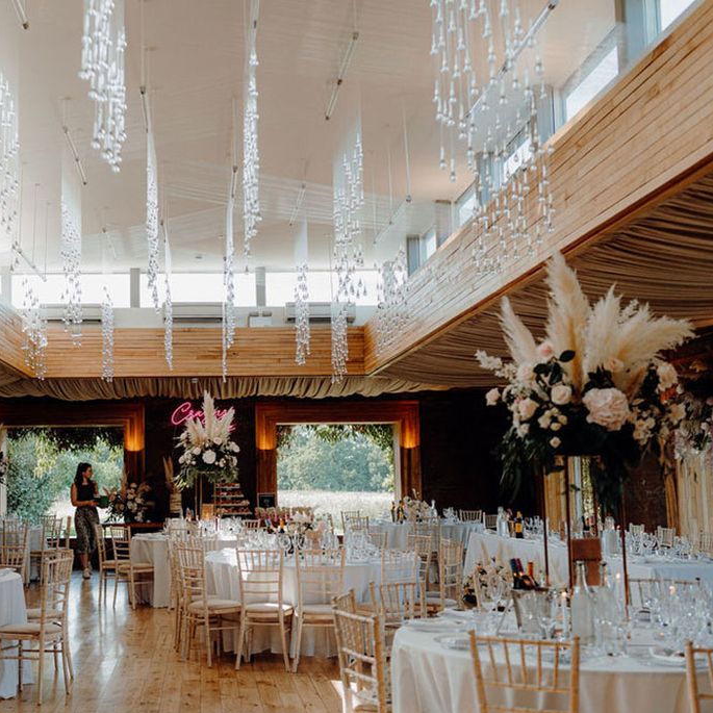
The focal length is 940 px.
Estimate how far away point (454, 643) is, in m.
4.504
